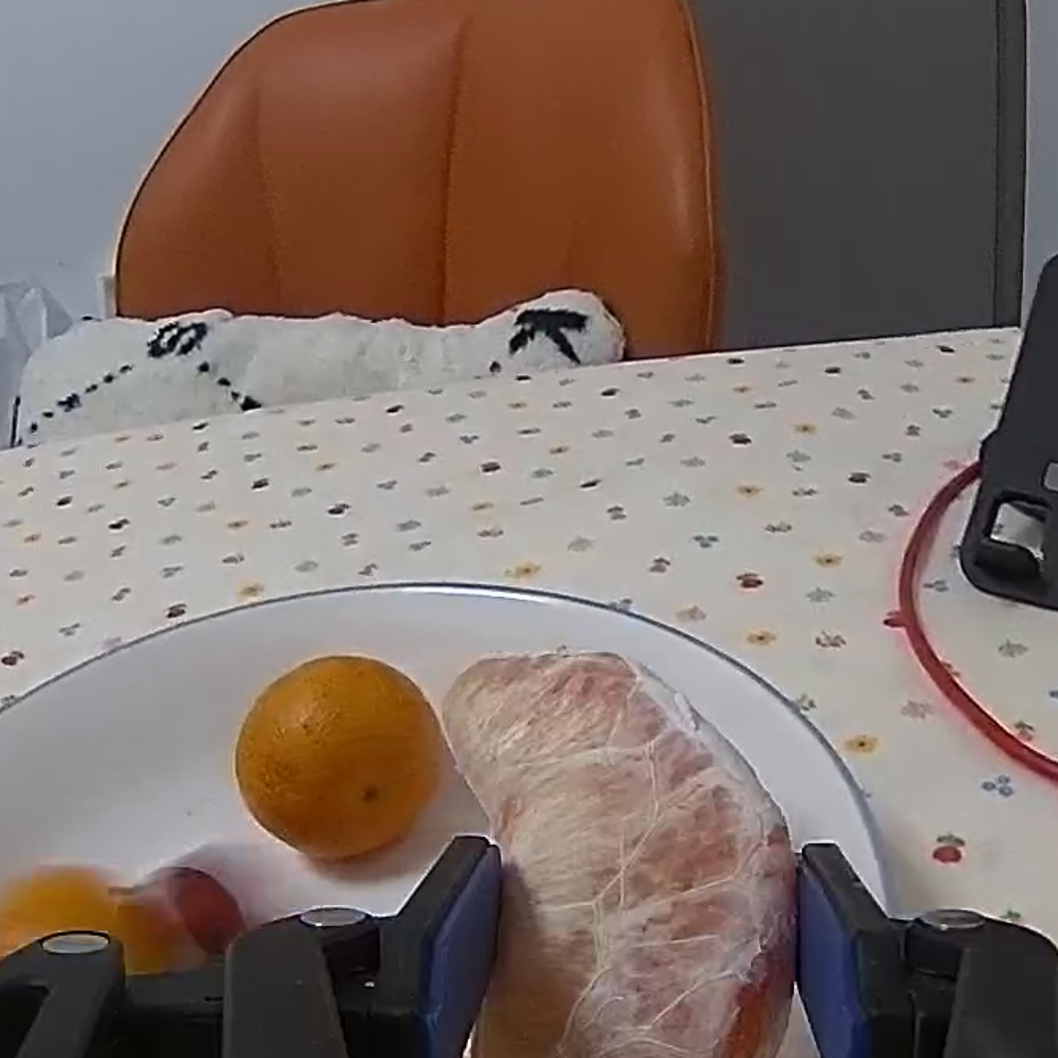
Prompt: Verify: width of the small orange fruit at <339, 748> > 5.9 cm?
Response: no

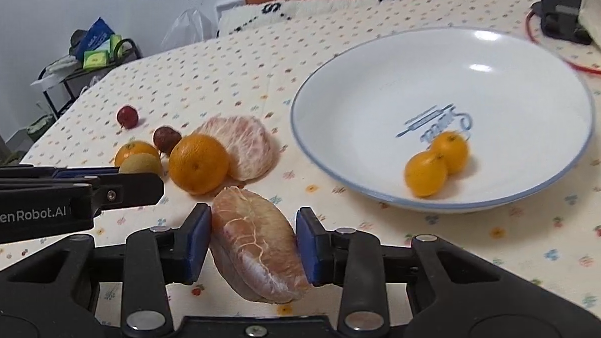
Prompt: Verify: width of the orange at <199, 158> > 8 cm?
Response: no

